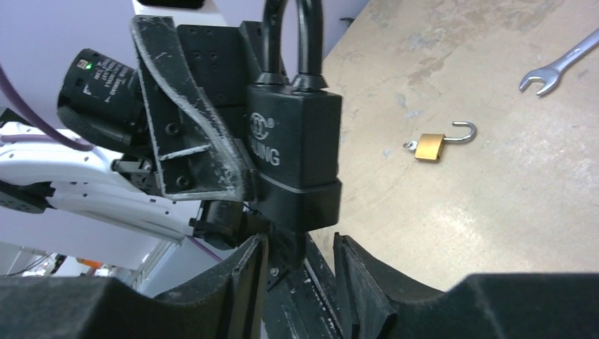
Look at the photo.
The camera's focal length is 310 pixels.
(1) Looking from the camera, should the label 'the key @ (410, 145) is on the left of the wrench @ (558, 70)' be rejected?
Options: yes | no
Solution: no
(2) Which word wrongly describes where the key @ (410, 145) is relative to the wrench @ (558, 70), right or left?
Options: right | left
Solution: right
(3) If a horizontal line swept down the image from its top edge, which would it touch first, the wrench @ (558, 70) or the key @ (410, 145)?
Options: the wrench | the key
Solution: the wrench
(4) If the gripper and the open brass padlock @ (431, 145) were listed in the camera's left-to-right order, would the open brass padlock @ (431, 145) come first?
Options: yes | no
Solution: no
